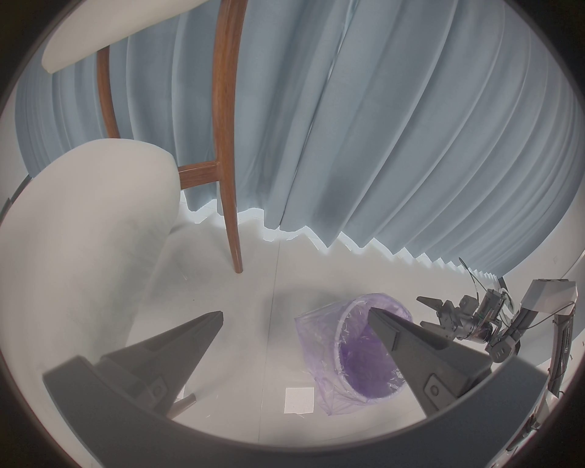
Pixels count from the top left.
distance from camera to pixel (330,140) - 36.0cm
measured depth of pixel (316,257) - 63.6cm
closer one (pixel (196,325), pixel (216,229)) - Pixel (196,325)
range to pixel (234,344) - 37.9cm
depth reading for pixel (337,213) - 54.5cm
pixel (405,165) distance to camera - 41.2cm
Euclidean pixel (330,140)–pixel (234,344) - 61.7cm
